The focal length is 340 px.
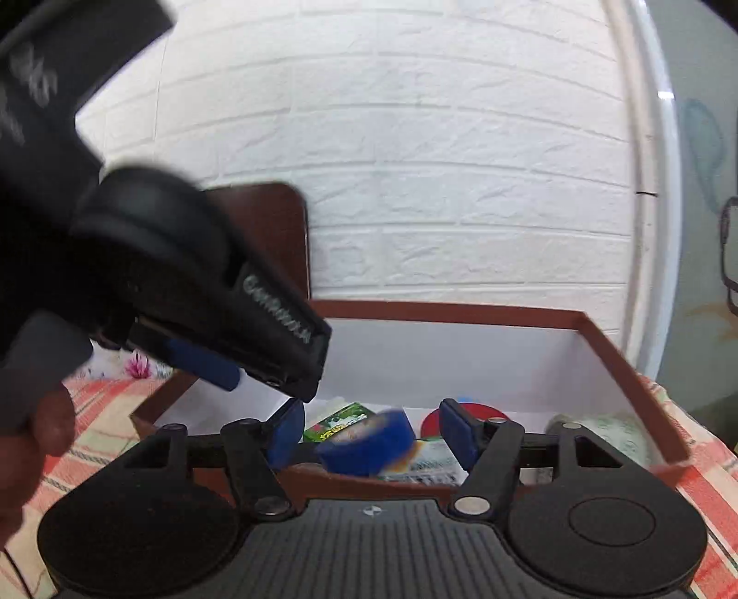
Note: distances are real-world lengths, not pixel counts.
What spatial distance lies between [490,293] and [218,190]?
36.3 centimetres

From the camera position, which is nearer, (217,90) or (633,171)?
(217,90)

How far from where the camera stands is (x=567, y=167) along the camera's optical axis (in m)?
0.38

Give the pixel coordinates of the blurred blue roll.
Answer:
[369,443]

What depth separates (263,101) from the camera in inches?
13.33

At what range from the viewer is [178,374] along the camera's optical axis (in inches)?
7.36

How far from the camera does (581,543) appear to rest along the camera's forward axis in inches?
1.56

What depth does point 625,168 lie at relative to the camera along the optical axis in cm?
37.7

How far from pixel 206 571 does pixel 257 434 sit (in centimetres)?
5.7

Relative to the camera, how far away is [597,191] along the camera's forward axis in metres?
0.39

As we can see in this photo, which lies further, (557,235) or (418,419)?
(557,235)

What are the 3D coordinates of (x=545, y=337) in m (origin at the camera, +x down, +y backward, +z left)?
(0.014, -0.265, -0.145)

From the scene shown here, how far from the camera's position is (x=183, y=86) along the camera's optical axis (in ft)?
1.04

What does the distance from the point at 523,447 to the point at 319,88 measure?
0.42 m

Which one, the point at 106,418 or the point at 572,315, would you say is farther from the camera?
the point at 106,418

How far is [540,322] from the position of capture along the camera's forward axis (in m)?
0.26

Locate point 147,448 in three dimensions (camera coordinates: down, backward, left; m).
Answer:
(0.033, -0.070, 0.060)

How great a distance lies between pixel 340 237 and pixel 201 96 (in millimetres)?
273
